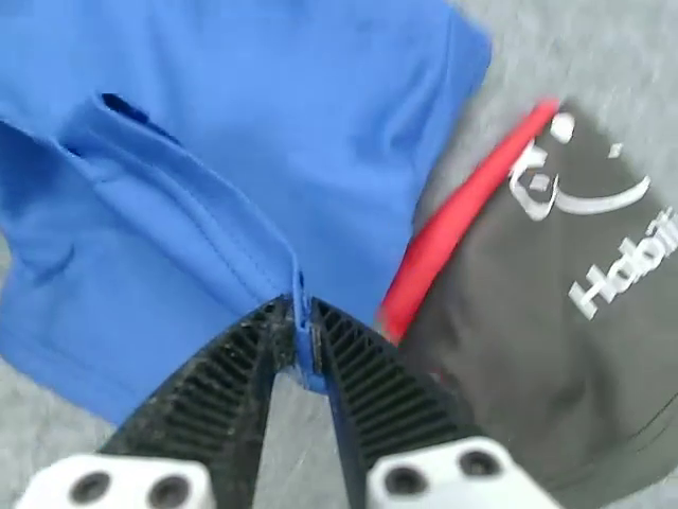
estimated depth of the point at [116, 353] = 20 centimeters
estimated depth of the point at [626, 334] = 24 centimeters
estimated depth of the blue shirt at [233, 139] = 21 centimeters
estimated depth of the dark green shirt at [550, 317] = 21 centimeters
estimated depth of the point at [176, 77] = 21 centimeters
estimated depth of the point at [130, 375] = 20 centimeters
